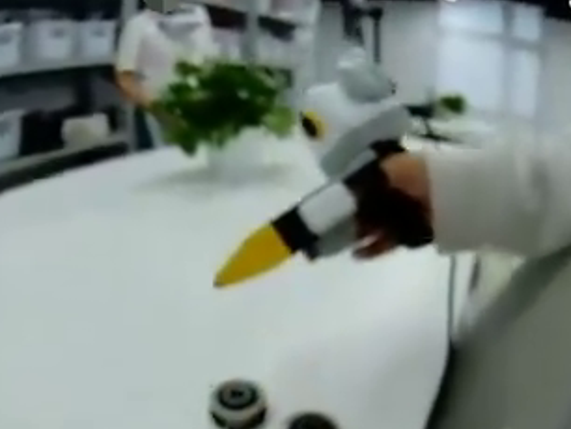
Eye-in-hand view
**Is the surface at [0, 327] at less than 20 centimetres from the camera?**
Nope.

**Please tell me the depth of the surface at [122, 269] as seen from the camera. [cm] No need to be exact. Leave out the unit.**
50

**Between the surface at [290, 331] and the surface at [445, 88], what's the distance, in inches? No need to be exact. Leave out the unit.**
200

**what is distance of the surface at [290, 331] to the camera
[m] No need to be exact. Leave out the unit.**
0.38

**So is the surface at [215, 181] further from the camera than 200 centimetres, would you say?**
Nope.

